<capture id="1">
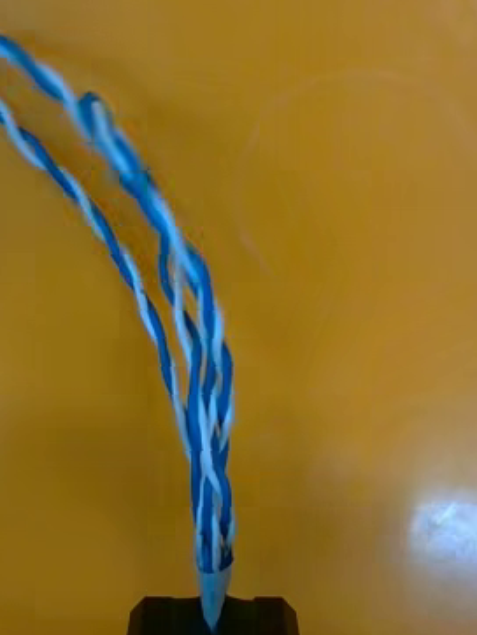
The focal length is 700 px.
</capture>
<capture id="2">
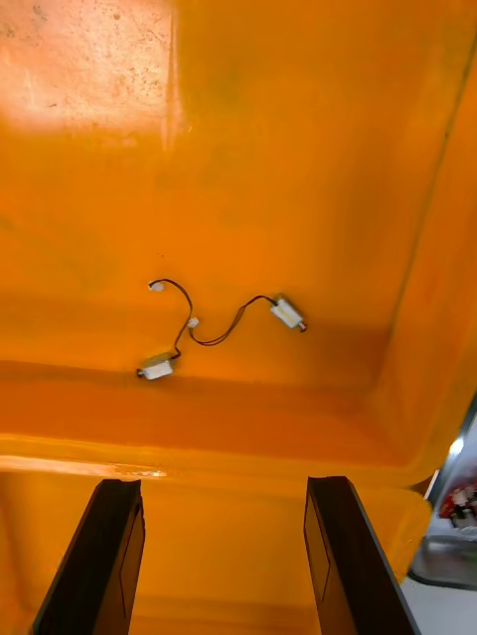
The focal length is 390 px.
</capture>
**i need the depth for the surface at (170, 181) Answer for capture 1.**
The depth is 0.10m.

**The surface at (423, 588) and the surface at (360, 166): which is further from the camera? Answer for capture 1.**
The surface at (423, 588), I'd say.

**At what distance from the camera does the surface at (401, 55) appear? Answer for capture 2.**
It's 0.20m away.

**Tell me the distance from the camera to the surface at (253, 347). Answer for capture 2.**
I'd say 0.27m.

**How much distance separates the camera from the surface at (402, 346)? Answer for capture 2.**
It's 0.25m away.

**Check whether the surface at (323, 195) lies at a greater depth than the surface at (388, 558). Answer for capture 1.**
No

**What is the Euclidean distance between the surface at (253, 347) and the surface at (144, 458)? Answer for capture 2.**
0.10m or so.

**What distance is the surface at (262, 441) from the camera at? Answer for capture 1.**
Approximately 0.11m.

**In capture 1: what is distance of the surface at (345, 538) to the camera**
Looks like 0.12m.

